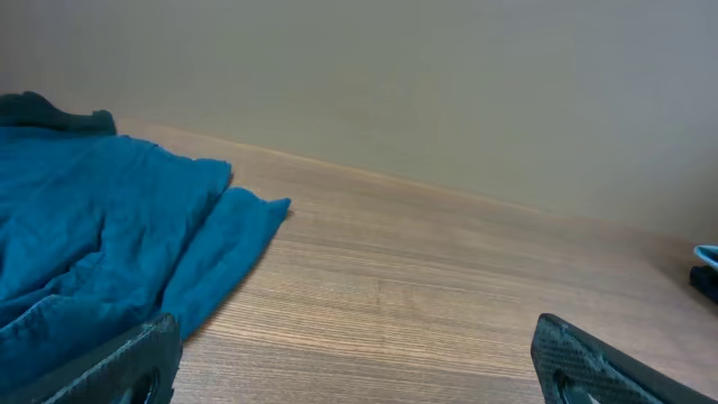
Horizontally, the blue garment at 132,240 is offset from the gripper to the left.
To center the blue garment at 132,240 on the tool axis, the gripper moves 194 mm left and 92 mm down.
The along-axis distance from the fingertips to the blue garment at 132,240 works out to 191 mm.
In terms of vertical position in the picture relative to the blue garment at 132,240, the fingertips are further down.
